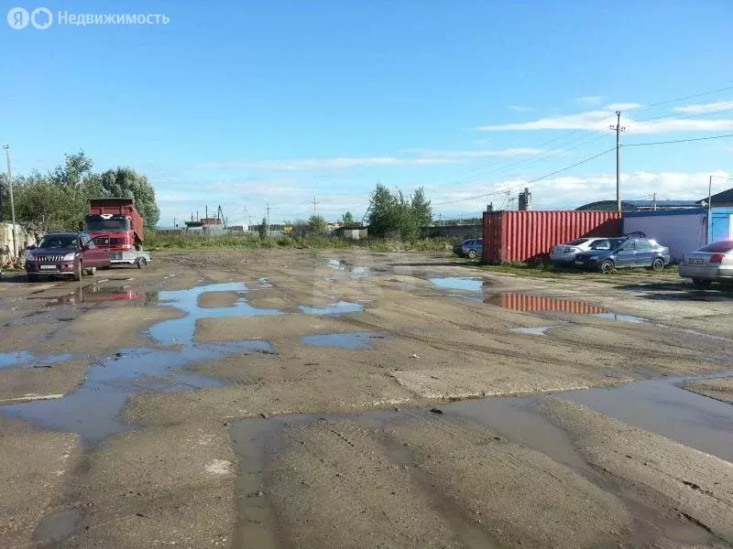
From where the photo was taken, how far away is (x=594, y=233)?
33031mm

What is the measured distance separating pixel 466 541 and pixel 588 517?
2.93ft

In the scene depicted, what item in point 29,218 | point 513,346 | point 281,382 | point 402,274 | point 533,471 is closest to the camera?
point 533,471

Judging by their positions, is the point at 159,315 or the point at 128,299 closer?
the point at 159,315

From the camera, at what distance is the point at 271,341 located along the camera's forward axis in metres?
10.2

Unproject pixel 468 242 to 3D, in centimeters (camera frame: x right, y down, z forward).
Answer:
(664, -212, 4062)

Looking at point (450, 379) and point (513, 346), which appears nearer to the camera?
point (450, 379)

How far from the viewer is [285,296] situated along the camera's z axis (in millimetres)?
17328

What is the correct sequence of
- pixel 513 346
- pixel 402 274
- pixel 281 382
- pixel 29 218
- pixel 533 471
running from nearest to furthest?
pixel 533 471 < pixel 281 382 < pixel 513 346 < pixel 402 274 < pixel 29 218

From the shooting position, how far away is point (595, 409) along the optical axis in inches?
255

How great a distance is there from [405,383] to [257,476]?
9.81 feet

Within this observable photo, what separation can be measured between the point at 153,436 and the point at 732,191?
247ft

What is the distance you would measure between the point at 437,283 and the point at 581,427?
15.8 m

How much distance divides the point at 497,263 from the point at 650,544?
28034 millimetres

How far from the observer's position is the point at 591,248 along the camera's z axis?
27.3 metres

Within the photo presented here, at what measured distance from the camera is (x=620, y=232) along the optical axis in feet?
111

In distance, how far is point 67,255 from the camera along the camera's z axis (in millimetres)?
22125

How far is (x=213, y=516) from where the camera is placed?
402 centimetres

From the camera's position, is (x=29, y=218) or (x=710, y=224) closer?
(x=710, y=224)

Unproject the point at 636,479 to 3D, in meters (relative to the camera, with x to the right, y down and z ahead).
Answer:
(2.02, 1.54, 4.68)

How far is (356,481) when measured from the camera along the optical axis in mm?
4586

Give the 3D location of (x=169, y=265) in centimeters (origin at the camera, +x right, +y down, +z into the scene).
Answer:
(-1053, -47, 3347)

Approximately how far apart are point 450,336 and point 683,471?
19.6ft
